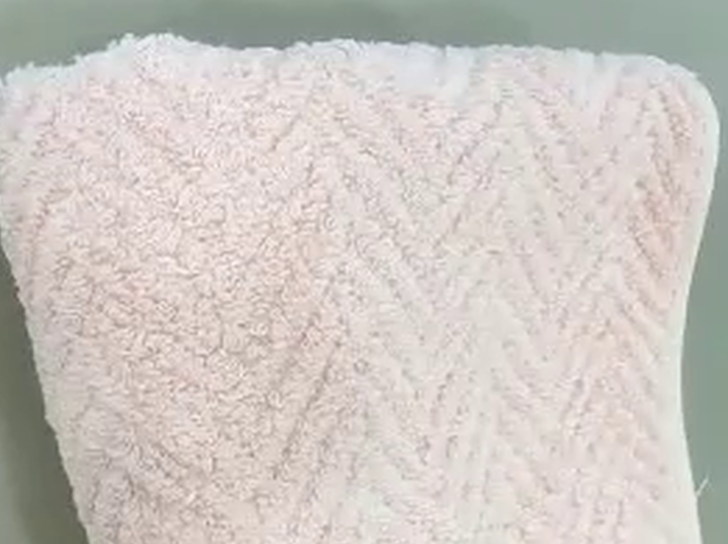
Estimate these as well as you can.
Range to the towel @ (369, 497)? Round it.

Approximately 0.21 m.

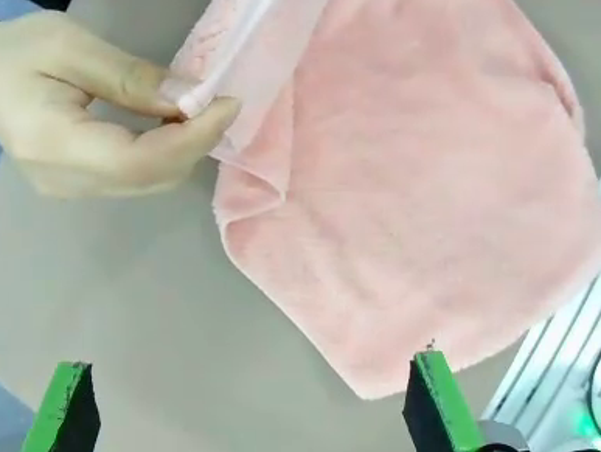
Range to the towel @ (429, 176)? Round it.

Approximately 0.53 m.

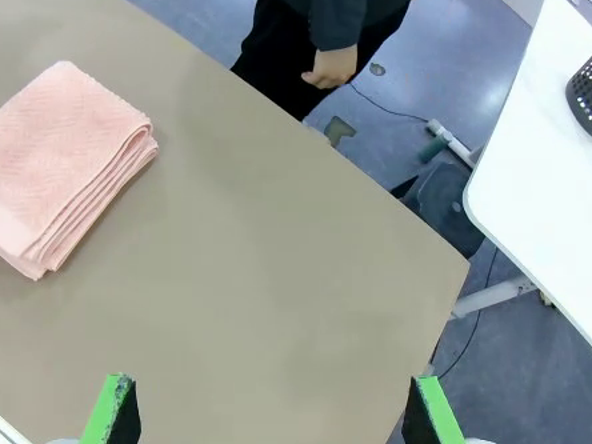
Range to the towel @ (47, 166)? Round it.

Approximately 0.54 m.

